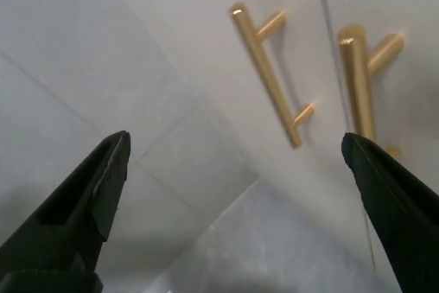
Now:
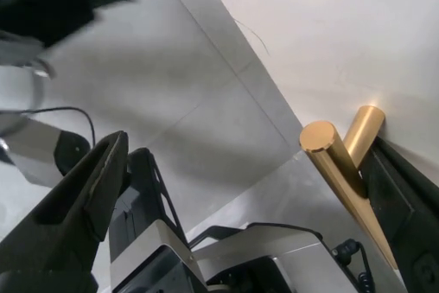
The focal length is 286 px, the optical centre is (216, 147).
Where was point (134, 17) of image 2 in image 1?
out of view
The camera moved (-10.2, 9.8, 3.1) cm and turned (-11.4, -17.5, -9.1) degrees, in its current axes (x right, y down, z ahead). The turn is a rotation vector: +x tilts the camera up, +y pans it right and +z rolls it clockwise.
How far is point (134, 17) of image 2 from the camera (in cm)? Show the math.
Match in image 1: out of view, so can't triangulate
Depth by eye ≈ 57.0 cm
